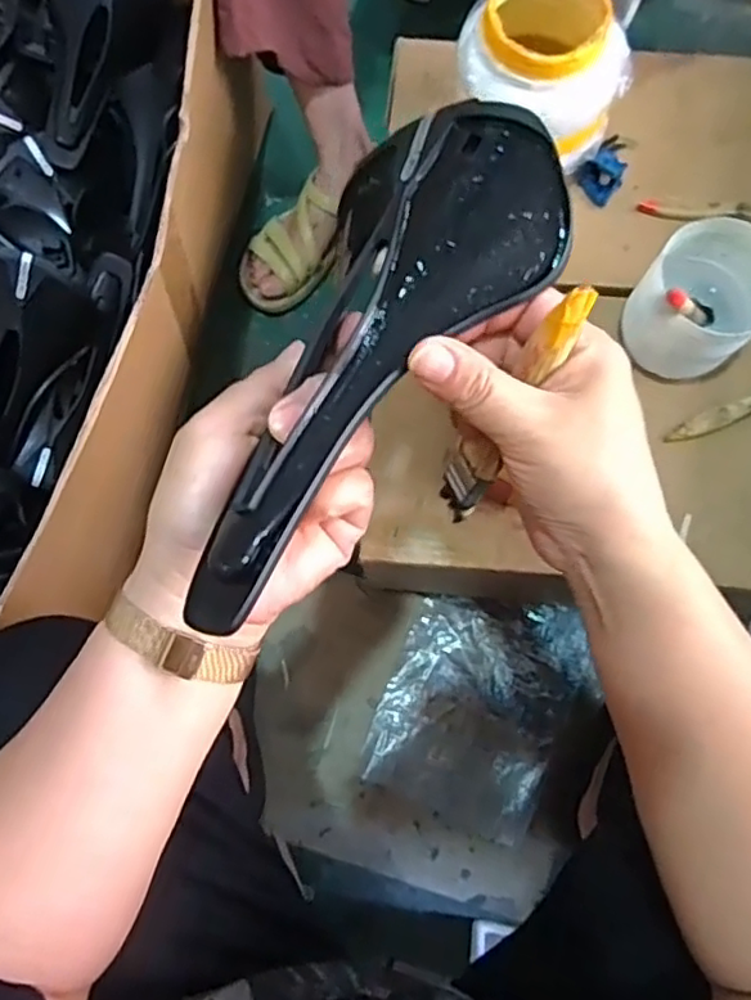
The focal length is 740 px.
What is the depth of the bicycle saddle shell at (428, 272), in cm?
30.0
